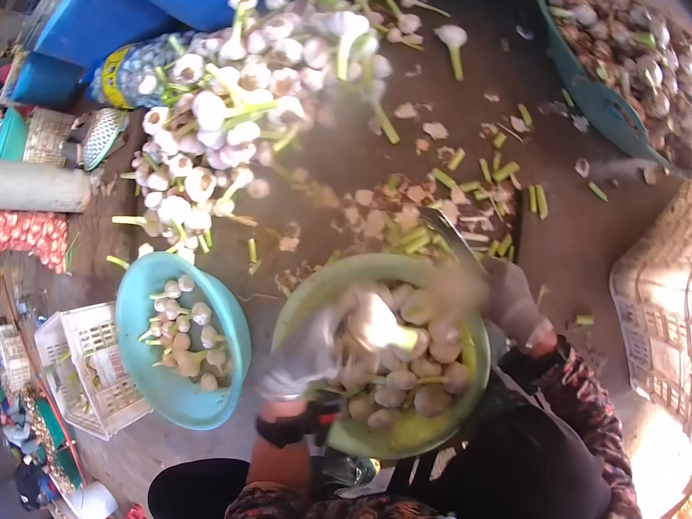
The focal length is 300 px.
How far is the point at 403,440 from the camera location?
44.2 cm

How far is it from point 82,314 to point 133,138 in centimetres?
53.3

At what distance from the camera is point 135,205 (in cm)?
69.5

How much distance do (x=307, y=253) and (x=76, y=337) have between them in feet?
2.030

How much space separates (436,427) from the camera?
16.79 inches

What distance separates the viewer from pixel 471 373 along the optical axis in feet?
1.390

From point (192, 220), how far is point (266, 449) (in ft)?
1.647

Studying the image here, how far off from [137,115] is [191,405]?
2.829 feet

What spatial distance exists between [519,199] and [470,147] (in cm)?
13.3

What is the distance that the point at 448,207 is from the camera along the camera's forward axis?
1.672ft

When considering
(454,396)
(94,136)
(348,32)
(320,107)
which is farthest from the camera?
(94,136)

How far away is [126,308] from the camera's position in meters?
0.580

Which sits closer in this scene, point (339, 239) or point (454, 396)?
point (454, 396)

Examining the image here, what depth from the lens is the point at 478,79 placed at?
0.483m

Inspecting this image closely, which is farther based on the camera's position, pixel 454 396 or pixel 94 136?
pixel 94 136

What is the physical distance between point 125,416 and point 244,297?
0.479 meters

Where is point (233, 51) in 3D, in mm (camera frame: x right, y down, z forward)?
(-204, -404, 430)

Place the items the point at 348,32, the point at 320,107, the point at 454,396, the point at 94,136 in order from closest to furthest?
the point at 348,32
the point at 454,396
the point at 320,107
the point at 94,136

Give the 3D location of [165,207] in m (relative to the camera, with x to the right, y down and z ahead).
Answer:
(-0.380, -0.115, 0.533)

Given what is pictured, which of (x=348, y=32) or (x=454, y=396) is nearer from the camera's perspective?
(x=348, y=32)

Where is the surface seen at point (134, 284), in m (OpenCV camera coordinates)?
(-0.506, 0.057, 0.572)

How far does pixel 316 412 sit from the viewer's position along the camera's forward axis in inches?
12.68

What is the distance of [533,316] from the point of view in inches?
11.99
